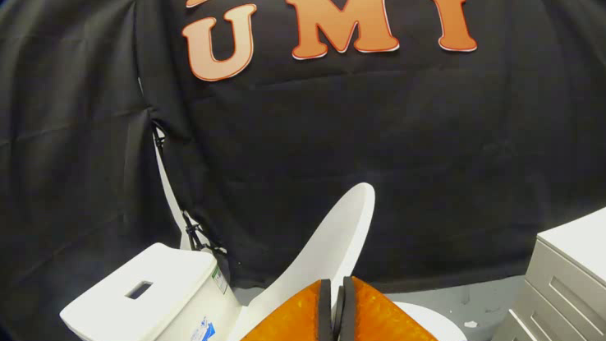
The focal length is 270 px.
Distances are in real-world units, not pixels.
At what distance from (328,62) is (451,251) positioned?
3.798ft

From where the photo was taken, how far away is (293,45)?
94.2cm

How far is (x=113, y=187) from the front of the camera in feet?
2.910

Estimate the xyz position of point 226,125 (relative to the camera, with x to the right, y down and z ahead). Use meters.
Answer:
(-0.349, -0.230, 1.143)

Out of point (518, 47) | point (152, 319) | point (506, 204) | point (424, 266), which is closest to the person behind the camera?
point (152, 319)

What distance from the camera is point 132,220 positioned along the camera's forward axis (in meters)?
0.959

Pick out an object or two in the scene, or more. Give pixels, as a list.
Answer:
- toilet lid [328, 241]
- white drawer cabinet [591, 294]
- seat [438, 323]
- tank [140, 301]

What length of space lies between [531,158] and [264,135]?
1225mm

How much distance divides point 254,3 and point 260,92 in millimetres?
473

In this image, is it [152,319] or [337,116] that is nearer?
[152,319]

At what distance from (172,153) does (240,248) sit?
70.4 centimetres

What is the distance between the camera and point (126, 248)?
86.8 cm

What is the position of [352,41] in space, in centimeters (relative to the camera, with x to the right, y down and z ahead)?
(17.6, -56.8, 88.8)

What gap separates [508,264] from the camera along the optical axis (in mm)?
1066

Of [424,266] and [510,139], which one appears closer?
[510,139]

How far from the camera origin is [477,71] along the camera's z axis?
816mm

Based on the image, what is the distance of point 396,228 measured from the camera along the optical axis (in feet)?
3.672

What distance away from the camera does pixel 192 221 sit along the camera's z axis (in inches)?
54.67
